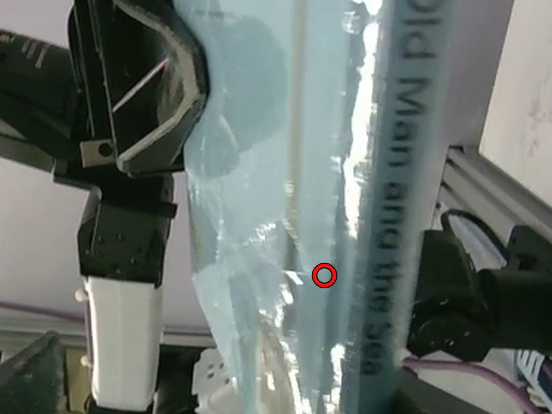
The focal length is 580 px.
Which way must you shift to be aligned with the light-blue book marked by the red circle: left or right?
right
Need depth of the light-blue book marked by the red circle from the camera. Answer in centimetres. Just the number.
9.4
